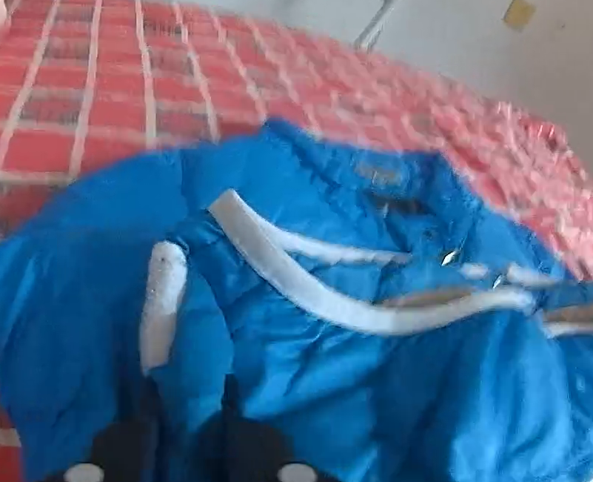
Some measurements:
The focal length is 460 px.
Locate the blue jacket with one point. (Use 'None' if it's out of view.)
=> column 373, row 387
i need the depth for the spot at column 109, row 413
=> 11.4 cm
